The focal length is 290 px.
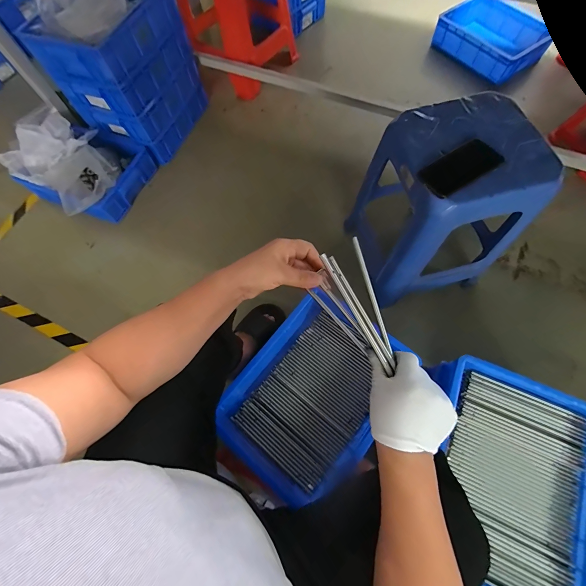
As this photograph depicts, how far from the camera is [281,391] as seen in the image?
2.384ft

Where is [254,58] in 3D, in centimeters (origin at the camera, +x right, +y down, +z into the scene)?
(-16.3, -100.5, 122.1)

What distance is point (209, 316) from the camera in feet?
1.202

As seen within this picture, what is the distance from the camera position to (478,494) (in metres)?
0.607

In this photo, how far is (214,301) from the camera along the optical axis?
0.364 m

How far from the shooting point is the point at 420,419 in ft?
0.993

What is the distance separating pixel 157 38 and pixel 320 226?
0.860 m

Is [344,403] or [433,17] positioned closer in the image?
[344,403]

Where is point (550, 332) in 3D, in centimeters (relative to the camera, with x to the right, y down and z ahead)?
(108.1, 16.6, 120.0)

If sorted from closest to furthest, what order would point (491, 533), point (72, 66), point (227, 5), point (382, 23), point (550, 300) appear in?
point (491, 533) < point (72, 66) < point (227, 5) < point (550, 300) < point (382, 23)

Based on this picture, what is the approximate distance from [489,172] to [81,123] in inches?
58.68

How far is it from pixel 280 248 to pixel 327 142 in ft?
4.007

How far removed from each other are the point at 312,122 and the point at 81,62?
88.6cm

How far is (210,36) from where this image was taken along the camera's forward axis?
1.345 metres

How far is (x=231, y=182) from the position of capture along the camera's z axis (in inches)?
56.61

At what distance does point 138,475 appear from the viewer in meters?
0.254

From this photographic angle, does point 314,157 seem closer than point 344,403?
No

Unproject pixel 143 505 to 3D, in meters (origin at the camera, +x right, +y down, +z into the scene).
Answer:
(-0.119, 0.168, 0.226)

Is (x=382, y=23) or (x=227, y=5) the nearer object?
(x=227, y=5)

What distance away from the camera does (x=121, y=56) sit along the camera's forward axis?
35.58 inches

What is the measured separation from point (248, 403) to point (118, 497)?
0.510m

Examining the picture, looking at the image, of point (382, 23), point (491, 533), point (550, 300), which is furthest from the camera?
point (382, 23)

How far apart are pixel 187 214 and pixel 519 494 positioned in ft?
4.903
